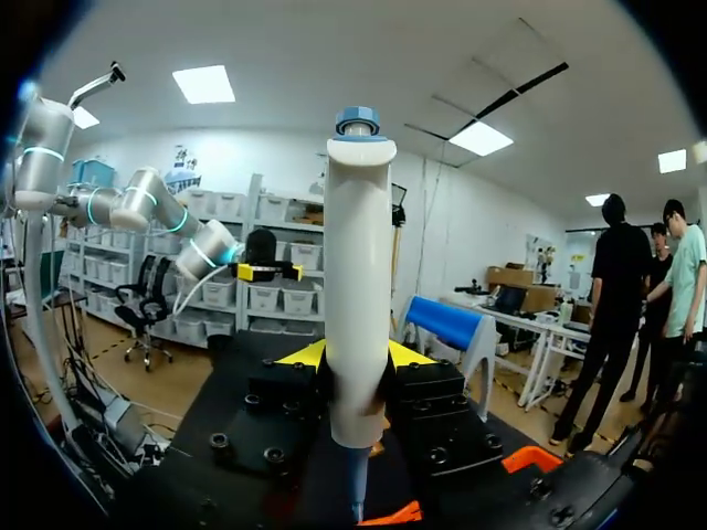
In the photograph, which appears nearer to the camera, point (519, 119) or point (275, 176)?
point (519, 119)

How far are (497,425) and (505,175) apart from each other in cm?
368.2

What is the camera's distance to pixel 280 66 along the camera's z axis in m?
1.40

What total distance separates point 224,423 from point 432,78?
90.71 inches

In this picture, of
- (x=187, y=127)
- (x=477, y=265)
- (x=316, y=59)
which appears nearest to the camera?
(x=316, y=59)

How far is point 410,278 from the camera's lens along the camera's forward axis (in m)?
2.88

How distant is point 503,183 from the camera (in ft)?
10.84

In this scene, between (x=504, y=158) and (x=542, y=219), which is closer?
(x=504, y=158)

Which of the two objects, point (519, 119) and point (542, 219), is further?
point (542, 219)

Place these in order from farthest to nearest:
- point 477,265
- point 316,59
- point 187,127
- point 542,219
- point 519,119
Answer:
1. point 542,219
2. point 477,265
3. point 187,127
4. point 519,119
5. point 316,59

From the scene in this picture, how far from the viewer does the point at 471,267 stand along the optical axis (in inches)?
126.07

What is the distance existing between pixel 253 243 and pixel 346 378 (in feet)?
1.45

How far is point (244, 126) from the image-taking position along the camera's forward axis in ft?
7.72

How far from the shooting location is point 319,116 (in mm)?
2241

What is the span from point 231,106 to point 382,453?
2971mm

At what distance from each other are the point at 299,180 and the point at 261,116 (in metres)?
0.95

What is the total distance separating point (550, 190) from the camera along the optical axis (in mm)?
2956

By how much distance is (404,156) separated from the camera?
2.90 metres

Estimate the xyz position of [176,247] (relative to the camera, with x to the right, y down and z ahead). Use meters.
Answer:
(-1.791, -0.098, 1.783)

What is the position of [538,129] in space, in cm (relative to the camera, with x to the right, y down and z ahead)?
(191.7, -136.2, 163.0)

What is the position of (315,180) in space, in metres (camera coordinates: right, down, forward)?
(-0.499, -0.904, 2.593)

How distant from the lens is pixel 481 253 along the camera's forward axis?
326.2cm

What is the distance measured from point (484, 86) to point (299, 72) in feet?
5.18
